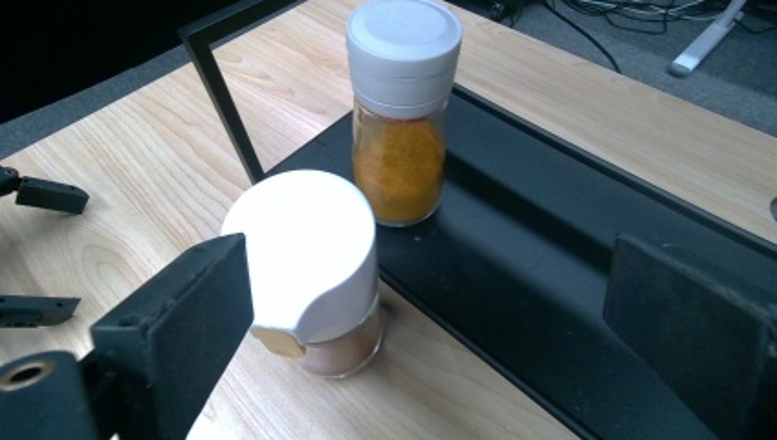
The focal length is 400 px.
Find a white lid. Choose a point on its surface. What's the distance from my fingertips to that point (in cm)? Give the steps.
Where the fingertips would meet: pixel (419, 243), depth ≈ 11.2 cm
White lid: pixel (303, 219), depth ≈ 15.5 cm
Forward = object depth − fingertip depth = 15.5 − 11.2 = 4.3 cm
Right of the fingertips ≈ -4.2 cm
Down from the fingertips ≈ -0.7 cm
Distance = √(forward² + right² + down²) = √(4.3² + (-4.2)² + (-0.7)²) = 6.1 cm
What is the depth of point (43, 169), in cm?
34.6
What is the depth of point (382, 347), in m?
0.256
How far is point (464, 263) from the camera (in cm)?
27.5
